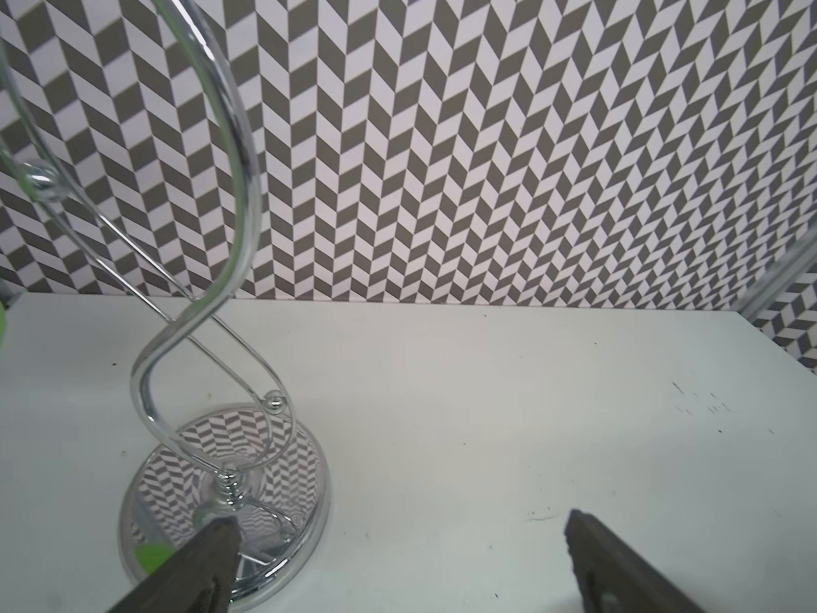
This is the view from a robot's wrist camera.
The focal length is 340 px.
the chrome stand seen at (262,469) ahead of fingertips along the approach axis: 13.9 cm
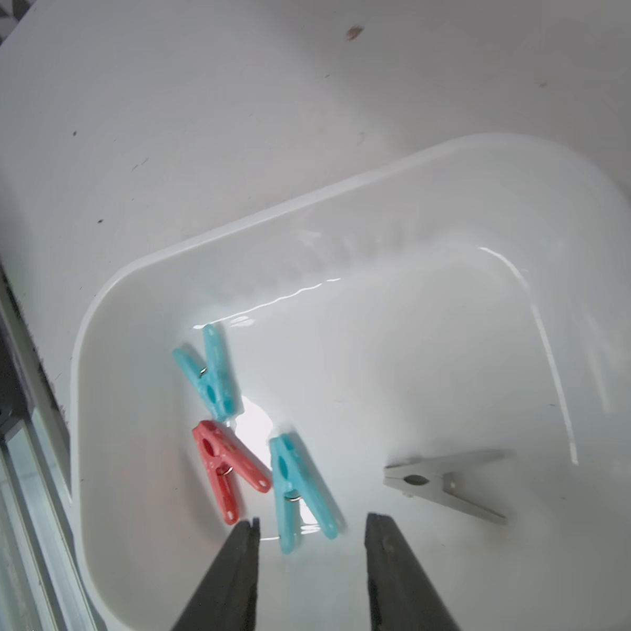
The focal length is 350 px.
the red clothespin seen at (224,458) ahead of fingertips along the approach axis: 8.7 cm
